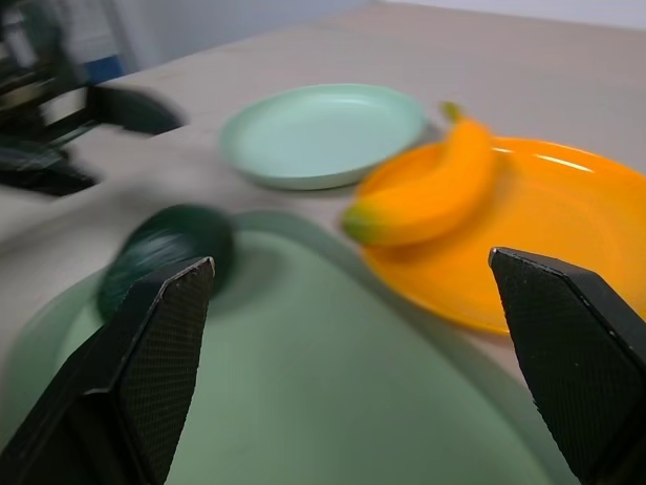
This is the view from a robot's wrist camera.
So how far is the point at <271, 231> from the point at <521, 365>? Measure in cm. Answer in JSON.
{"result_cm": 21.7}
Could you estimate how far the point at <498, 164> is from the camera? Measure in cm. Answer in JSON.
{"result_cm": 31.0}
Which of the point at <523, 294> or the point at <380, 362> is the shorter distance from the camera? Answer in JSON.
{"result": "point at <523, 294>"}
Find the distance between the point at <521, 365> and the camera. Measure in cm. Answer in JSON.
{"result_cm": 9.0}
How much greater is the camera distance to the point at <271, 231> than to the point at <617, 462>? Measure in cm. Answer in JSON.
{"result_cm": 22.5}
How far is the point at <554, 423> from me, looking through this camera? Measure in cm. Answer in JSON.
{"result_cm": 7.7}
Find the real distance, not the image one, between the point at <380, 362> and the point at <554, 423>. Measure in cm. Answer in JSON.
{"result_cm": 12.8}
